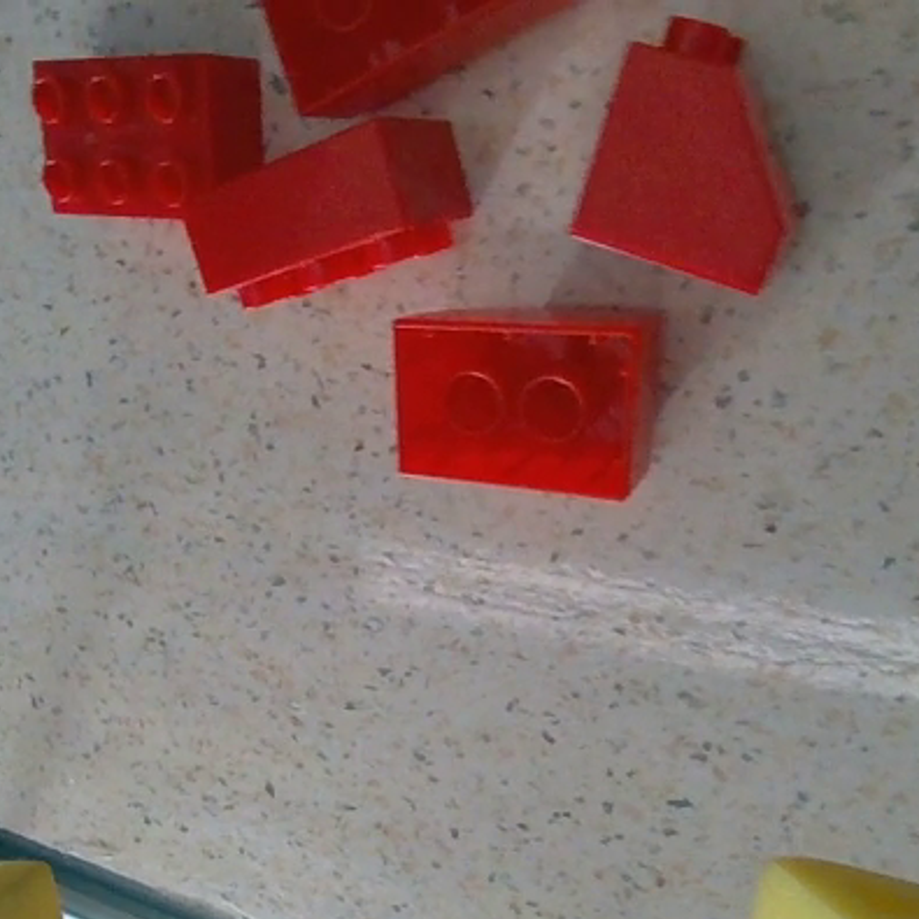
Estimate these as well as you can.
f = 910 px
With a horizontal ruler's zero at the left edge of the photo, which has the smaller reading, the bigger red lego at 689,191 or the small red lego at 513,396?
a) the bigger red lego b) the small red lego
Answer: b
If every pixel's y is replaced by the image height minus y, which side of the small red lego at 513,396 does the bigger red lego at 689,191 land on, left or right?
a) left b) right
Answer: b
